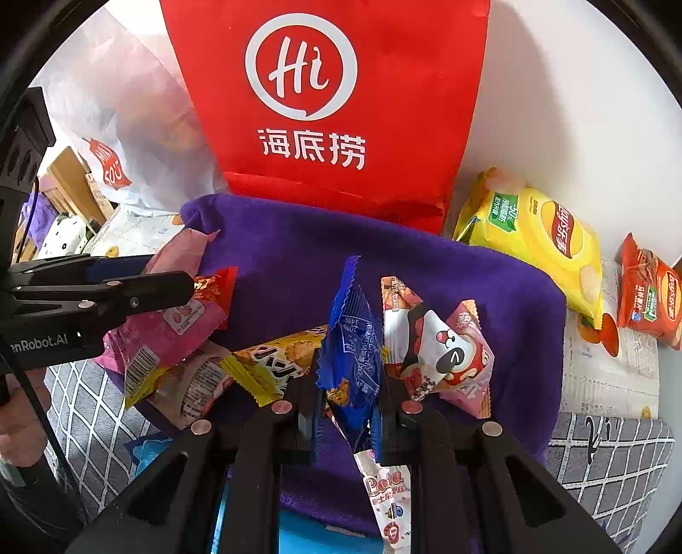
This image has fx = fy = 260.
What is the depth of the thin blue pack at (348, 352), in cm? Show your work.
Actual size ≈ 2.1 cm
Edges: (321, 348), (381, 357)
Size in pixels = sqrt((381 - 321)^2 + (357 - 348)^2) = 61 px
Depth = focal length * actual size / size in pixels = 260 * 2.1 / 61 = 9.0 cm
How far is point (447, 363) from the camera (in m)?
0.117
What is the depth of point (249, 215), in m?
0.230
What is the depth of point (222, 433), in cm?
6.5
